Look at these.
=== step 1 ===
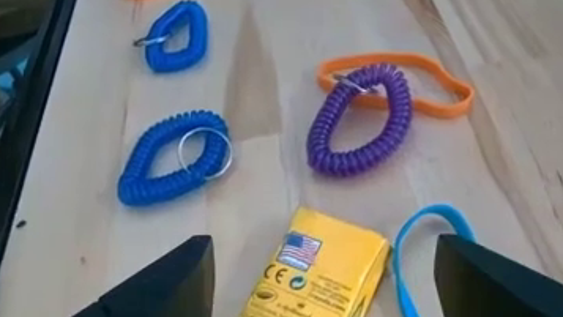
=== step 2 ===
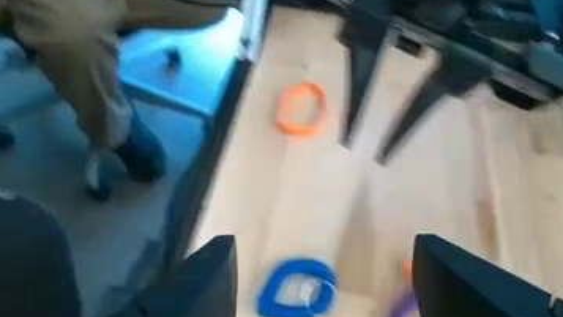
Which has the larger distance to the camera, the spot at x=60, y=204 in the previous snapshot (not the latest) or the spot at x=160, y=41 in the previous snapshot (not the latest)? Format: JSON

{"estimate": "spot at x=160, y=41 in the previous snapshot (not the latest)"}

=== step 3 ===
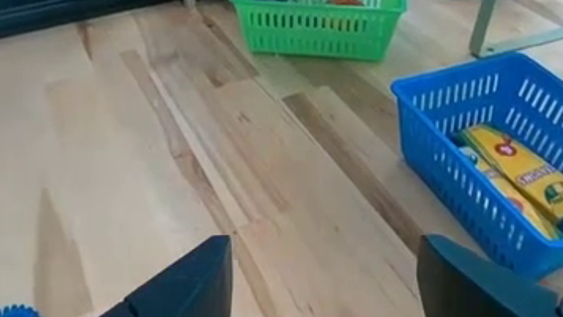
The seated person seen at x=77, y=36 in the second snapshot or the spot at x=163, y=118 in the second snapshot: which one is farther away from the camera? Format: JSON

{"estimate": "spot at x=163, y=118 in the second snapshot"}

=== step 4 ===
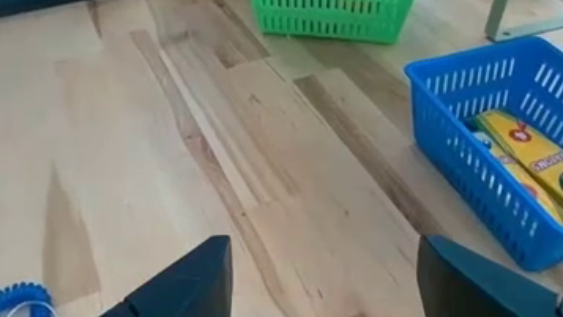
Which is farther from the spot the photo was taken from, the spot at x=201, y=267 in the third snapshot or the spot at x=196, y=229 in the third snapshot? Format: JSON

{"estimate": "spot at x=196, y=229 in the third snapshot"}

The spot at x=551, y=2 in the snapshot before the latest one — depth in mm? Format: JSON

{"estimate_mm": 558}

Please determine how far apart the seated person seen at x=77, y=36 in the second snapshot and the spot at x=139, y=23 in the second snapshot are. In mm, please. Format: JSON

{"estimate_mm": 161}

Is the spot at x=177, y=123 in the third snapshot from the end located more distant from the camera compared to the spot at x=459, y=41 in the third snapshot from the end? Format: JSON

{"estimate": true}

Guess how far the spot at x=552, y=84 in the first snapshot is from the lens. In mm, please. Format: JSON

{"estimate_mm": 235}

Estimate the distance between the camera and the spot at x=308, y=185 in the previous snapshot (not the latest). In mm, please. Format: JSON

{"estimate_mm": 354}

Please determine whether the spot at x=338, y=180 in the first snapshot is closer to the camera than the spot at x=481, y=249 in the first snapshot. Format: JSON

{"estimate": false}

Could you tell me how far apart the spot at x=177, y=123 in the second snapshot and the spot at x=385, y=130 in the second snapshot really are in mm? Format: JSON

{"estimate_mm": 1179}

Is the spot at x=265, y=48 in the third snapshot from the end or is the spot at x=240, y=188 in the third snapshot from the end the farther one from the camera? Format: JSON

{"estimate": "spot at x=265, y=48 in the third snapshot from the end"}

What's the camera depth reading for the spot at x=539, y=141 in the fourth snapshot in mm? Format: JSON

{"estimate_mm": 340}

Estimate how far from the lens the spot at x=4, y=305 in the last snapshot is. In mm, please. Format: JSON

{"estimate_mm": 271}

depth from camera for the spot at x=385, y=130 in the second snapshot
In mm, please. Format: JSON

{"estimate_mm": 467}

